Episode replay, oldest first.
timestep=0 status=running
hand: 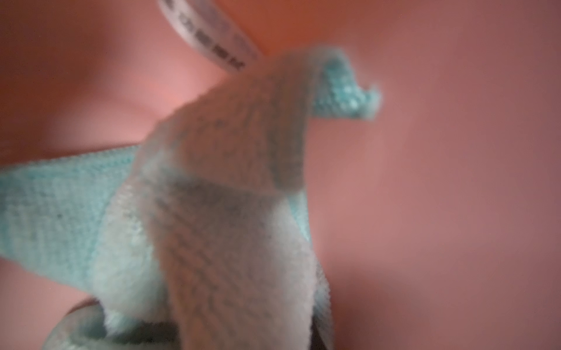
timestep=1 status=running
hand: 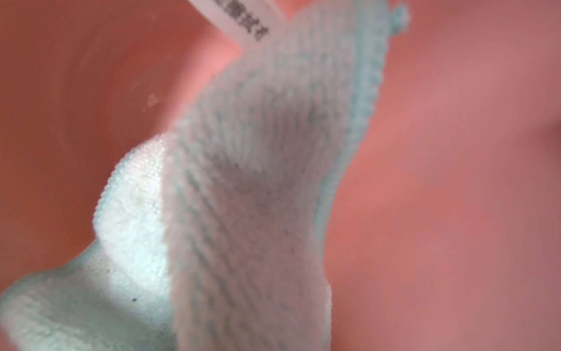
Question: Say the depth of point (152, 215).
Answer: 74 millimetres

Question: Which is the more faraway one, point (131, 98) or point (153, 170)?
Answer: point (131, 98)

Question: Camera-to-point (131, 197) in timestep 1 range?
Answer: 75 millimetres

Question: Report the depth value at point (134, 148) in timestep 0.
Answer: 68 millimetres

